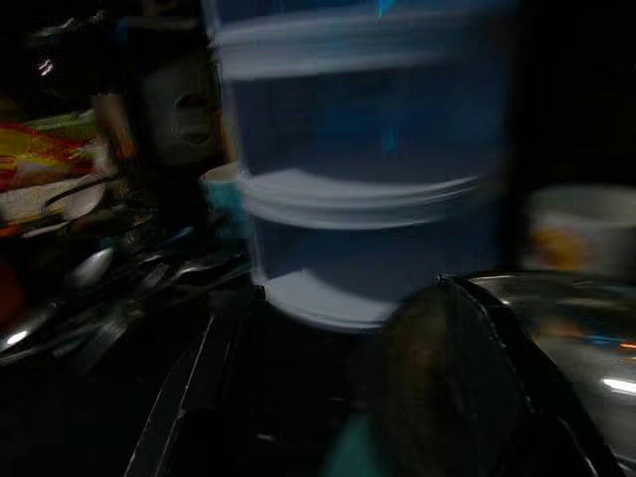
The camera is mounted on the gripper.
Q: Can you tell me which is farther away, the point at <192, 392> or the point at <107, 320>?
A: The point at <107, 320>
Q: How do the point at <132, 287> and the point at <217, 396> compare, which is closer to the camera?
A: The point at <217, 396>
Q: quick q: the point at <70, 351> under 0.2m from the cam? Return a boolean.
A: False
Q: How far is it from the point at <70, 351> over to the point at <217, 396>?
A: 0.387m
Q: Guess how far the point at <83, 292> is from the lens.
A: 0.467m
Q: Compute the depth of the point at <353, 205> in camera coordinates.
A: 0.302m
